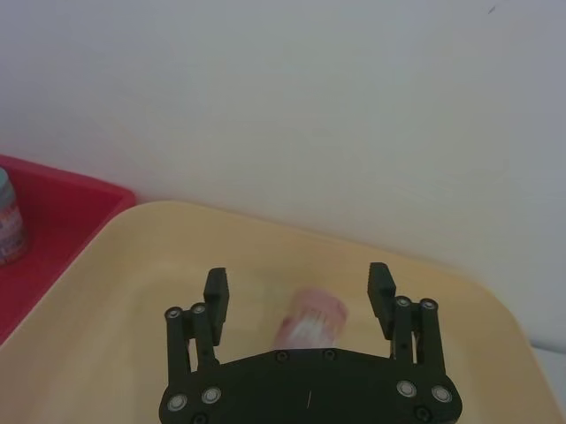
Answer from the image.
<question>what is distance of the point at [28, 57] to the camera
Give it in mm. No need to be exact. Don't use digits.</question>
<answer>Two hundred seventy-seven millimetres</answer>
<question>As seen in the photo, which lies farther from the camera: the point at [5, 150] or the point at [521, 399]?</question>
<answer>The point at [5, 150]</answer>
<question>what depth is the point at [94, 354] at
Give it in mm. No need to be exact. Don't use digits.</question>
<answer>Two hundred sixty-eight millimetres</answer>
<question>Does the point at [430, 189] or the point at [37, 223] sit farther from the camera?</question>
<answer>The point at [37, 223]</answer>
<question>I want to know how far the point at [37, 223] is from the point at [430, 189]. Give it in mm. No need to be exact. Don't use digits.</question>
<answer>Three hundred seventy-five millimetres</answer>
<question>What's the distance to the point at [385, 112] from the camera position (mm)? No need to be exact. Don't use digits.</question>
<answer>Two hundred sixty millimetres</answer>
